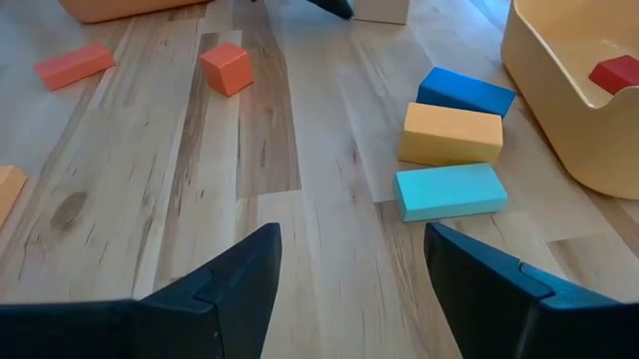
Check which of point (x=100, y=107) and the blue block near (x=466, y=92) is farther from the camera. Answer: point (x=100, y=107)
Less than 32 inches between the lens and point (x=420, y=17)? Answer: yes
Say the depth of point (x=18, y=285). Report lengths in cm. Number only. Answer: 18.0
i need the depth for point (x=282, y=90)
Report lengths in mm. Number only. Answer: 284
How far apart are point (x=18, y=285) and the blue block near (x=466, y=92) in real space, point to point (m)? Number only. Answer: 0.300
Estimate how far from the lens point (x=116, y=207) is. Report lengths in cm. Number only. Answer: 21.1
